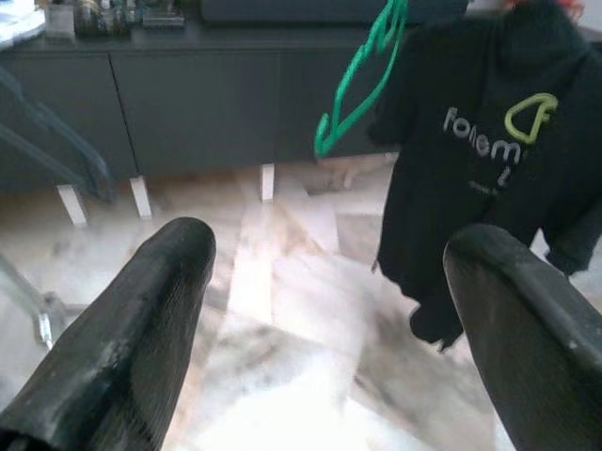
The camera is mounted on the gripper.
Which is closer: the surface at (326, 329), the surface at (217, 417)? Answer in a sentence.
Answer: The surface at (217, 417) is nearer the lens.
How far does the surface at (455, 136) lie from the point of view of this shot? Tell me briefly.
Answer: Roughly 57.3 cm.
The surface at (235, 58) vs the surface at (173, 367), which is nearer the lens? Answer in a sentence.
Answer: The surface at (173, 367) is closest.
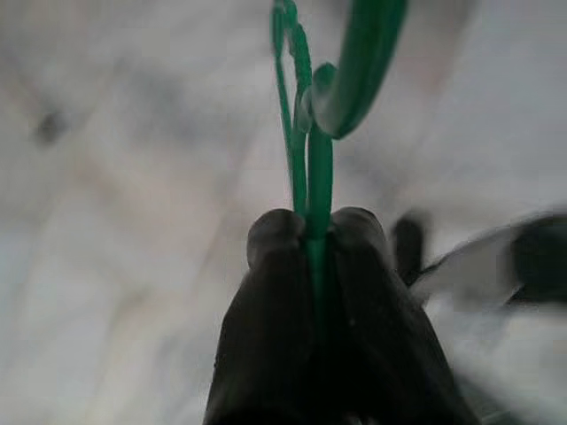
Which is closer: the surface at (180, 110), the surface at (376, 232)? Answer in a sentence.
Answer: The surface at (376, 232) is nearer the lens.
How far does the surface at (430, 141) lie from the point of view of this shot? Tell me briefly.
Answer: Roughly 64.0 cm.
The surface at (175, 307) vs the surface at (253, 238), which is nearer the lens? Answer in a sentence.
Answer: The surface at (253, 238) is closest.
